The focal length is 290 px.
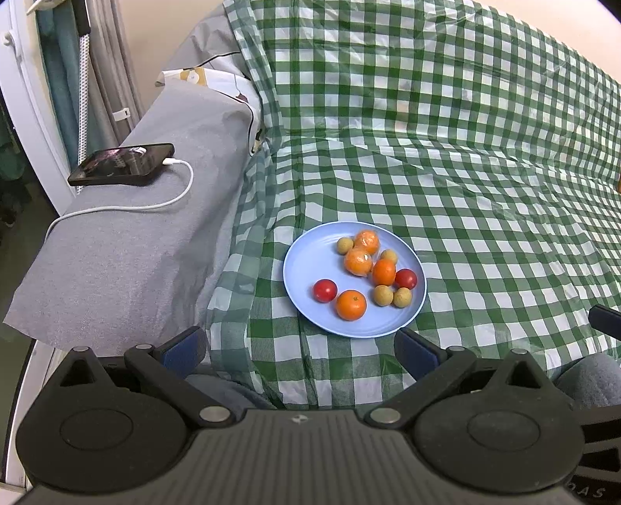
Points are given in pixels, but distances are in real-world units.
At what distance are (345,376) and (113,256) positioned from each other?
0.931 feet

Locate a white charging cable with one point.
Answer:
(156,206)

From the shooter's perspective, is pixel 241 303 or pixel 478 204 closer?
pixel 241 303

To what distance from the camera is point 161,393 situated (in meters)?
0.064

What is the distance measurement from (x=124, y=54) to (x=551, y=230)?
4.363 feet

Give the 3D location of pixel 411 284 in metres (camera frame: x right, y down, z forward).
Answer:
(0.140, 0.044, 0.382)

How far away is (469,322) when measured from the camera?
1.174 feet

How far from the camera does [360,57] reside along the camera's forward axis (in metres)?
0.574

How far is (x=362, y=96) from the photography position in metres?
0.637

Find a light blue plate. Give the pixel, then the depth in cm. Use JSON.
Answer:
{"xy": [310, 260], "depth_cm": 41.8}

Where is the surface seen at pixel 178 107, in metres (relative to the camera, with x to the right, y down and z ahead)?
(-0.226, -0.252, 0.421)

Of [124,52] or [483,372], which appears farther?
[124,52]

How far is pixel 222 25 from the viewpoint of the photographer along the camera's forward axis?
505 millimetres

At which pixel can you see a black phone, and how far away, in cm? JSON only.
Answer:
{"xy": [123, 165], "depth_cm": 29.9}

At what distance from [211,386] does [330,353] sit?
0.474 ft

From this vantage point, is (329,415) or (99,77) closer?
(329,415)

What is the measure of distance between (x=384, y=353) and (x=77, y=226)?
387 millimetres

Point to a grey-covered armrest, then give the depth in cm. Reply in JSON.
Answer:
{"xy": [127, 249], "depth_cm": 24.7}

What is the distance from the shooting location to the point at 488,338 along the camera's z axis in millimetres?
339

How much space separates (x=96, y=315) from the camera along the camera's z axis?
19.8 cm

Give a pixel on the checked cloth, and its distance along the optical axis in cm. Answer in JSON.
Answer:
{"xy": [466, 175], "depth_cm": 60.3}

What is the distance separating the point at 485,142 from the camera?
687 mm
